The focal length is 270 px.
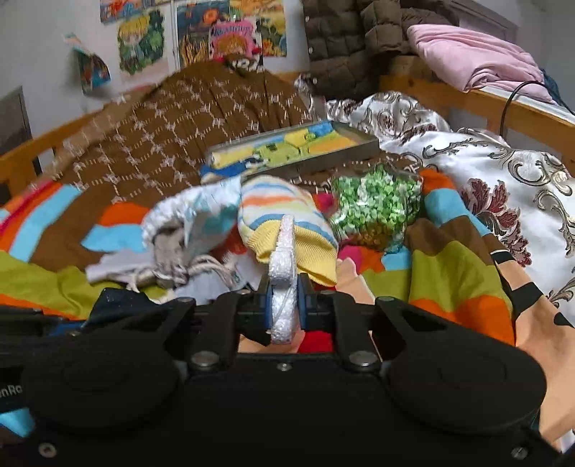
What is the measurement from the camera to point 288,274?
0.116 metres

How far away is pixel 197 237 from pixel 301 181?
0.279 meters

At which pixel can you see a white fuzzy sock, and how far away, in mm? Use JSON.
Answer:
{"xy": [284, 252], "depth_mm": 126}

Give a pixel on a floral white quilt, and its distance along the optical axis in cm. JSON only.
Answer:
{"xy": [503, 180], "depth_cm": 28.7}

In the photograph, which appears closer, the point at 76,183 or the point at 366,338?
the point at 366,338

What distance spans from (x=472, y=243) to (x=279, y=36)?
1275 mm

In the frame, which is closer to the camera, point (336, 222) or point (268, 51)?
point (336, 222)

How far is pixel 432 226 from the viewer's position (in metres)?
0.304

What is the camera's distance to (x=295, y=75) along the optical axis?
1.163 metres

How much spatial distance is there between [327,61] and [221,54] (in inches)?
21.87

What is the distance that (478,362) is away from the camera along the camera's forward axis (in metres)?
0.045

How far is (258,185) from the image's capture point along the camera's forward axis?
30.7cm

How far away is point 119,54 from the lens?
3.109 feet

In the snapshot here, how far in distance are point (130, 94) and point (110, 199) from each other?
0.836 metres

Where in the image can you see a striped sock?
[284,212]

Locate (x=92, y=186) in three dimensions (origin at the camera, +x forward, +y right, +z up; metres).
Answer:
(0.426, -0.384, 0.066)

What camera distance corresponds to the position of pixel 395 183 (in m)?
0.358

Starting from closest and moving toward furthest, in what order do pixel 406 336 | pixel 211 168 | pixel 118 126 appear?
pixel 406 336 → pixel 211 168 → pixel 118 126

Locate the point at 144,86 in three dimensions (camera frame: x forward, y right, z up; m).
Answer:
(1.015, -0.670, 0.632)

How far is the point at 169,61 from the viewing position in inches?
41.00
